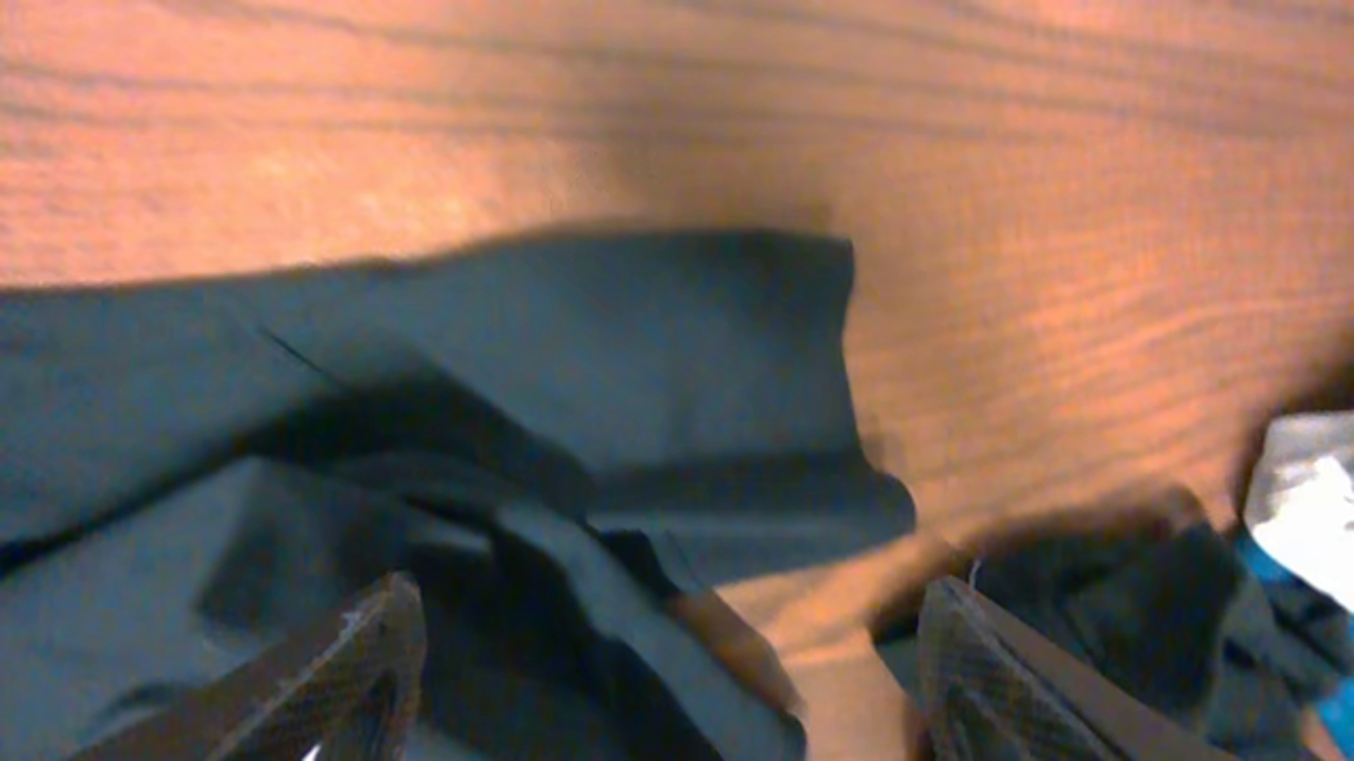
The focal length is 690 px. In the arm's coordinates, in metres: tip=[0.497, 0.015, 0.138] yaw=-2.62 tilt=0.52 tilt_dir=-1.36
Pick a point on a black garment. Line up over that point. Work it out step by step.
Black garment: pixel (538, 423)
Where the gripper would land: (599, 505)
Gap right in the image ≈ -0.021 m
Gap up in the image ≈ 0.027 m
Image right, in the arm's axes = (cos(yaw), sin(yaw)) = (cos(-2.62), sin(-2.62)) = (-0.867, -0.498)
Image up, in the arm's axes = (-sin(yaw), cos(yaw)) = (0.498, -0.867)
Move = gap right * image right + gap up * image up = -0.021 * (-0.867, -0.498) + 0.027 * (0.498, -0.867) = (0.032, -0.013) m
New position = tip + move = (0.497, 0.015) + (0.032, -0.013) = (0.529, 0.002) m
Length of the move = sqrt(0.032^2 + (-0.013)^2) = 0.035 m
Lined up before the move (within 0.02 m)? 0.035 >= 0.02, so no
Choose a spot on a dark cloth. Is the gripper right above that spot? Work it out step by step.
Dark cloth: pixel (1215, 643)
Where the gripper would land: (599, 505)
Gap right in the image ≈ 0.213 m
Gap up in the image ≈ -0.047 m
Image right, in the arm's axes = (cos(yaw), sin(yaw)) = (cos(-2.62), sin(-2.62)) = (-0.867, -0.498)
Image up, in the arm's axes = (-sin(yaw), cos(yaw)) = (0.498, -0.867)
Move = gap right * image right + gap up * image up = 0.213 * (-0.867, -0.498) + (-0.047) * (0.498, -0.867) = (-0.208, -0.065) m
New position = tip + move = (0.497, 0.015) + (-0.208, -0.065) = (0.289, -0.050) m
Length of the move = sqrt((-0.208)^2 + (-0.065)^2) = 0.218 m
Lined up (within 0.02 m)? 0.218 >= 0.02, so no
